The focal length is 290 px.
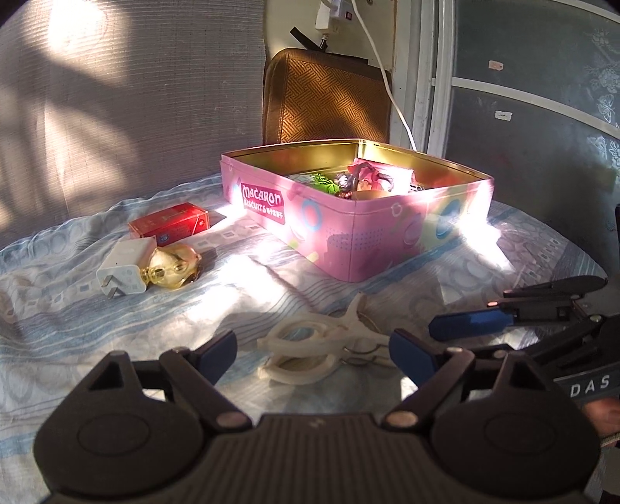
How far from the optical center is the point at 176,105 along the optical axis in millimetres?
346

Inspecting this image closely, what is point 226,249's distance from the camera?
0.274 meters

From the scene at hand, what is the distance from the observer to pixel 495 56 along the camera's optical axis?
16.13 inches

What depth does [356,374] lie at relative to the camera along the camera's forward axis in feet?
0.514

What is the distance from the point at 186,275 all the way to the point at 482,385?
21.9 centimetres

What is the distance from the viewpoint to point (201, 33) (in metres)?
0.305

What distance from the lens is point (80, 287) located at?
207mm

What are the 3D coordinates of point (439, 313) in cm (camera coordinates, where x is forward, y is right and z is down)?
(20.7, 9.5, 3.7)

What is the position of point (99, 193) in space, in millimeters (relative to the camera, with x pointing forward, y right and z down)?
(327, -321, -106)

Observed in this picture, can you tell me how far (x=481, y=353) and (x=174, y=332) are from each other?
0.183 meters

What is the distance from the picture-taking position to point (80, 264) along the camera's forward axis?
0.788ft

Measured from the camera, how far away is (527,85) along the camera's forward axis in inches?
15.22

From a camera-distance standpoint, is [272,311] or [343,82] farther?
[343,82]

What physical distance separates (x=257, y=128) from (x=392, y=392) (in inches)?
18.01

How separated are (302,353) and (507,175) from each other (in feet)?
2.026

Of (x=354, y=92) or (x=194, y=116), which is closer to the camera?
(x=194, y=116)

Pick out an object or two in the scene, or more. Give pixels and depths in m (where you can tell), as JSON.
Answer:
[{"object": "pink macaron tin", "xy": [349, 229], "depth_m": 0.218}, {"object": "cream plastic clip", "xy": [310, 349], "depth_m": 0.146}, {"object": "brown woven cushion", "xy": [326, 105], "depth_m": 0.500}, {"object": "white charger plug", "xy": [124, 270], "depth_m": 0.201}, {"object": "white cable", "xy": [388, 89]}, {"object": "red box", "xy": [169, 225], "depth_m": 0.285}]
